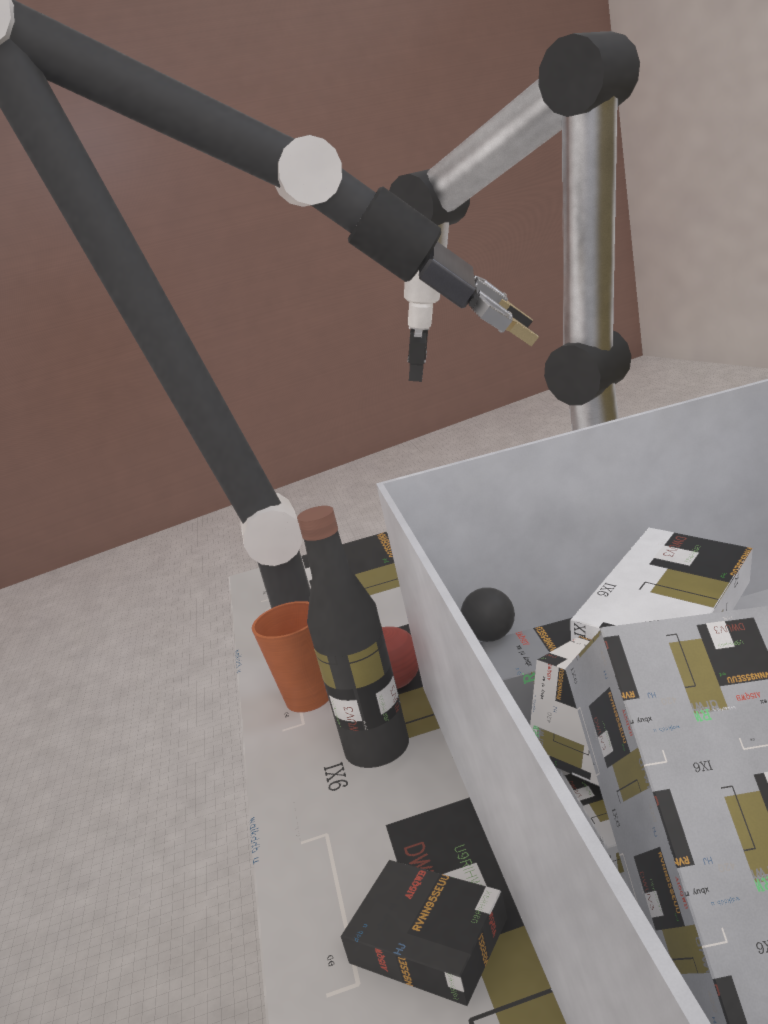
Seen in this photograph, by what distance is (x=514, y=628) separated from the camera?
2.597 feet

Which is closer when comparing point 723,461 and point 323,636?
point 323,636

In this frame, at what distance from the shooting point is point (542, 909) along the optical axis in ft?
1.45

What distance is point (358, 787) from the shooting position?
69.1 centimetres

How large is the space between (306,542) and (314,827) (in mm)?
230

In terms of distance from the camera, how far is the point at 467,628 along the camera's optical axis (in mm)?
463

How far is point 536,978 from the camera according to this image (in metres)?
0.50

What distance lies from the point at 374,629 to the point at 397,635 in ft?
0.41

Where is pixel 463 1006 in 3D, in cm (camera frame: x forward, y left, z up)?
(49.1, -4.8, -29.7)

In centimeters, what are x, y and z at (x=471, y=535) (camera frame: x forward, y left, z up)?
(75.0, -8.0, -2.2)

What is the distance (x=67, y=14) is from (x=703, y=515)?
11.168 feet

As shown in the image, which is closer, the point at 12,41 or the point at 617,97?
the point at 12,41

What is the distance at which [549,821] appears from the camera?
35.9cm

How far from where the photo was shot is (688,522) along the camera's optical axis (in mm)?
788

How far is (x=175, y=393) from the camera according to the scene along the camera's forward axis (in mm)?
818

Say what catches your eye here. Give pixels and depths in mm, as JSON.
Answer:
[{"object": "cup", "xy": [291, 655], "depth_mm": 777}, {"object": "ball", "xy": [488, 613], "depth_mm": 687}]

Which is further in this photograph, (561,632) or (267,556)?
(267,556)

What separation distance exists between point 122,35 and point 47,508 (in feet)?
6.40
